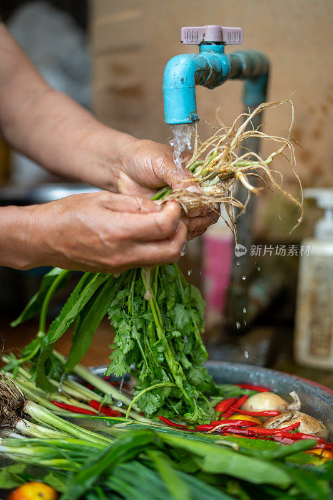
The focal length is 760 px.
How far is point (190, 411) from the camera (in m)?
0.888
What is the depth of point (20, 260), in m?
0.836
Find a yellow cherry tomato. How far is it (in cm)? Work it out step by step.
Location: (245, 418)
Edges: (228, 417), (261, 422)
Span in the image = √((261 - 228)² + (422 - 417)²) = 33 px
Actual span ≈ 3.9 cm
Depth = focal length · actual span / span in the image = 760 · 3.9 / 33 = 89.8 cm
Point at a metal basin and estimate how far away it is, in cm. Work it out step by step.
Location: (277, 384)
Edges: (94, 367), (332, 400)
Span in the image = √((332 - 94)² + (400 - 367)²) = 240 px
Actual span ≈ 30.3 cm
Depth = focal length · actual span / span in the image = 760 · 30.3 / 240 = 96.0 cm
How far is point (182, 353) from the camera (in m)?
0.899
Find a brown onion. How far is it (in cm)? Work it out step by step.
Location: (303, 424)
Edges: (267, 420), (327, 430)
Span in the image = √((327 - 267)² + (430 - 420)²) = 61 px
Actual span ≈ 6.9 cm
Depth = focal length · actual span / span in the image = 760 · 6.9 / 61 = 86.0 cm
